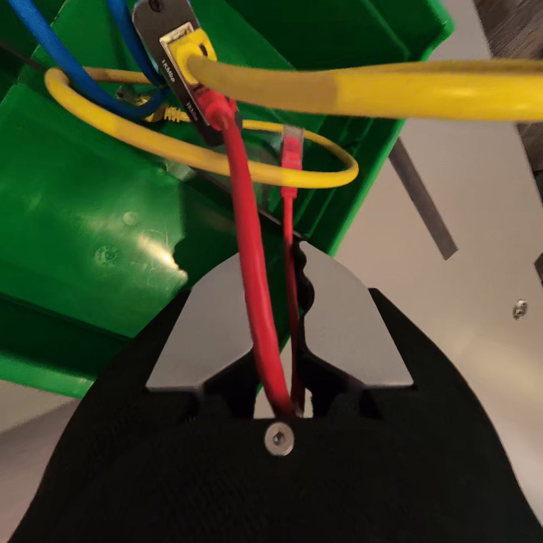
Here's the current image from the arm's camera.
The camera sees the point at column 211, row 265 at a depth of 8.5 inches.
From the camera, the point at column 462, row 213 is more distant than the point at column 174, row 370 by 8.9 inches.
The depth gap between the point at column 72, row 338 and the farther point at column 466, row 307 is 5.8 inches.
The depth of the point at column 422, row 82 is 1.6 inches.
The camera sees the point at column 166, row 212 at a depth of 7.8 inches.
